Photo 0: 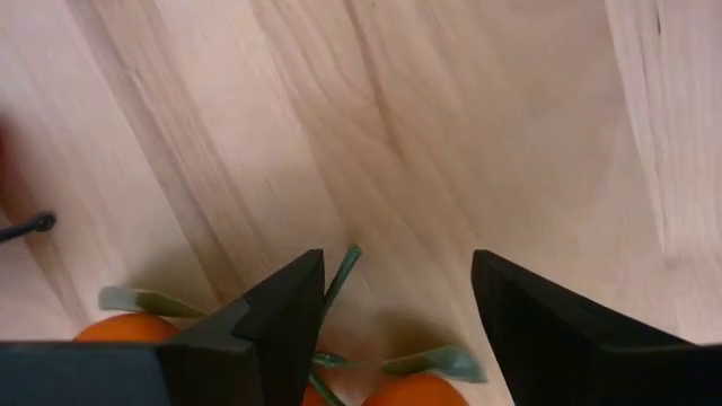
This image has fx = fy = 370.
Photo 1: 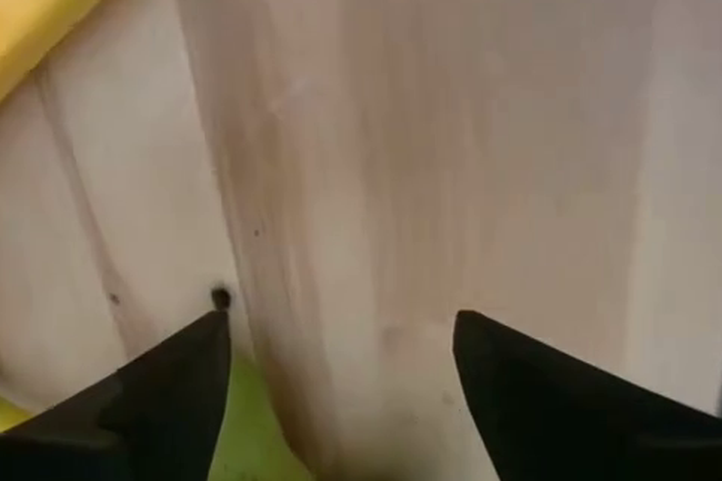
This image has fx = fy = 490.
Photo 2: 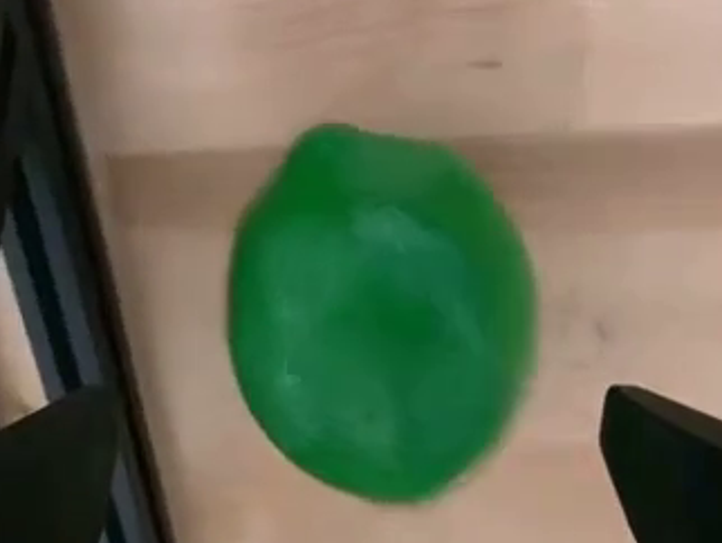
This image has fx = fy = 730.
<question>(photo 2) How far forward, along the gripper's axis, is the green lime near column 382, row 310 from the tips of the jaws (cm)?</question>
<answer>2.9 cm</answer>
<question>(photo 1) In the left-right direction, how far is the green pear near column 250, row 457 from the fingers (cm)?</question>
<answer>Left: 2.5 cm</answer>
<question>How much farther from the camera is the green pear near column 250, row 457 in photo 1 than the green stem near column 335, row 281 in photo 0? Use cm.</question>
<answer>3.4 cm</answer>
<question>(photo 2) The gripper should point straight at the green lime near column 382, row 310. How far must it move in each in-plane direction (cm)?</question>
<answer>Right: 0.6 cm and up: 0.4 cm</answer>
